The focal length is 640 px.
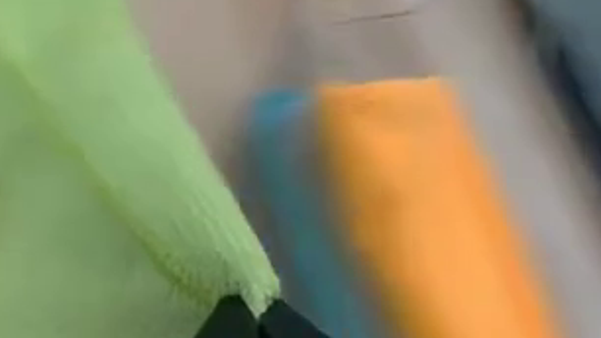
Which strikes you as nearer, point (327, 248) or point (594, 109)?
point (327, 248)

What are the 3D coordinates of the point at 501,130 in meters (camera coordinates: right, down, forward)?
(0.141, -0.026, 0.493)

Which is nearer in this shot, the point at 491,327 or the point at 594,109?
the point at 491,327

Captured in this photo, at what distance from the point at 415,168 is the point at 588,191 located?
244mm

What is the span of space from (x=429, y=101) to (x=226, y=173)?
117 mm

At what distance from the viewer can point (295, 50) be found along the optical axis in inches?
17.26

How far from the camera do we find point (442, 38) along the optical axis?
507 mm

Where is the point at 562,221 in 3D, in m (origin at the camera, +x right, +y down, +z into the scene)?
(0.180, 0.038, 0.481)

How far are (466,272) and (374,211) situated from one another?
0.051m

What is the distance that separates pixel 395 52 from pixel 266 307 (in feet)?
1.297

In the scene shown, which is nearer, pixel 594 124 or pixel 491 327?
pixel 491 327

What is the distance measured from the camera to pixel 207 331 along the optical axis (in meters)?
0.091

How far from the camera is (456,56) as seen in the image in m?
0.505

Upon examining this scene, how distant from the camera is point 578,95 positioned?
1.749ft

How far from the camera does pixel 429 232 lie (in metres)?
0.306

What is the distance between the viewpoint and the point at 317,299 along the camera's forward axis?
0.331 meters

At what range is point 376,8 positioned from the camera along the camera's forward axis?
48.8 centimetres

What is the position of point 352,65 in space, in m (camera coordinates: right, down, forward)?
(0.033, -0.069, 0.455)

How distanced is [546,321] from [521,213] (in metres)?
0.144

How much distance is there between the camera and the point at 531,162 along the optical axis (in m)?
0.492

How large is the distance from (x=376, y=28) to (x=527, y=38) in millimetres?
141
